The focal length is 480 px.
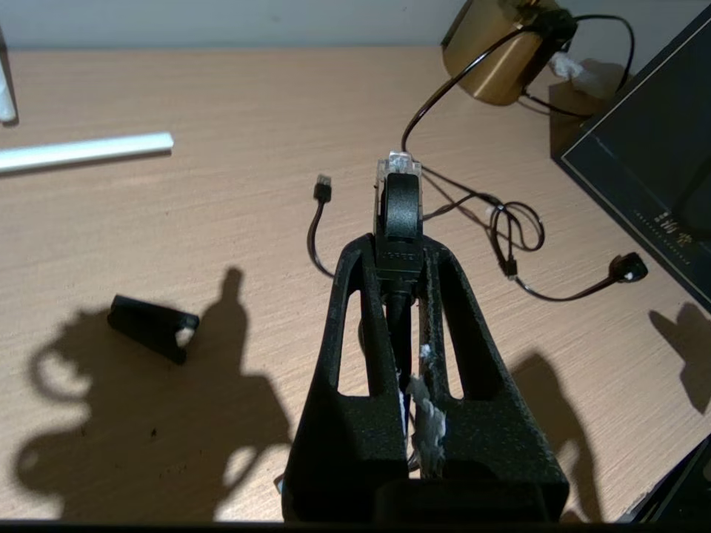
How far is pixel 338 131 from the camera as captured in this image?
53.7cm

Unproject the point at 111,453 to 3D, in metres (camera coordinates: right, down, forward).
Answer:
(-0.160, 0.123, 0.313)

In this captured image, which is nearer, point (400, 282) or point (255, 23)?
point (400, 282)

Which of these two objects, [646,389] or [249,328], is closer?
[249,328]

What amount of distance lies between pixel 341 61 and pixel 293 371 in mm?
407

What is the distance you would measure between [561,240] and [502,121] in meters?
0.194

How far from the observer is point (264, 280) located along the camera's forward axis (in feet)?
1.357

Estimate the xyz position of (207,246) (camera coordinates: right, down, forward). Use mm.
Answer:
(-127, -17, 413)

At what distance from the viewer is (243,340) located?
381 millimetres

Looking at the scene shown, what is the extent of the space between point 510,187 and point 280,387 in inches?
14.87

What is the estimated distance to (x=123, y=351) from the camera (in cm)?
34.7

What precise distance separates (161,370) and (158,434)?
45 mm

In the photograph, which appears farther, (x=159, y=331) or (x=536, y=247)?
(x=536, y=247)

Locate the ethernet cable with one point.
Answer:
(400, 200)

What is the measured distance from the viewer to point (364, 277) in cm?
10.8

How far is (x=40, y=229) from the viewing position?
1.212 feet

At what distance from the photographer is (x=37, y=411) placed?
312 millimetres

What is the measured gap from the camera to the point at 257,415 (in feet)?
1.163
